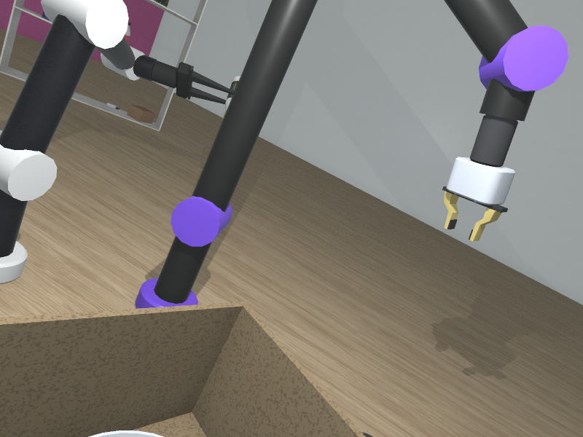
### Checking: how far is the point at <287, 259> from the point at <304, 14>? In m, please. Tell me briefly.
I'd say 0.743 m.

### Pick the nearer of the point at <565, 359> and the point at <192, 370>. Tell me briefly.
The point at <192, 370> is closer.

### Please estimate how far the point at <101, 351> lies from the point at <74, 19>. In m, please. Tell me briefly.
About 0.405 m apart.

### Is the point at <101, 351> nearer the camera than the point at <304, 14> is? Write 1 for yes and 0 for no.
1

